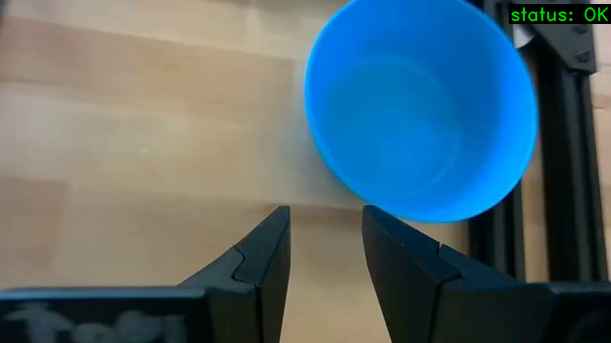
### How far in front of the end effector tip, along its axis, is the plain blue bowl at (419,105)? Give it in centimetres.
10.6

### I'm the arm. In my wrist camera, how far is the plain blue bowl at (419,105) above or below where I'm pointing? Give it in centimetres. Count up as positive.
2.6

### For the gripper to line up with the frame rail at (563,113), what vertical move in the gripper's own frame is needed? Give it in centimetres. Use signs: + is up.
2.0

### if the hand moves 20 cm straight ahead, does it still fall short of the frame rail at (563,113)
Nope.

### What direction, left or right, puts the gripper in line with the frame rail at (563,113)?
right

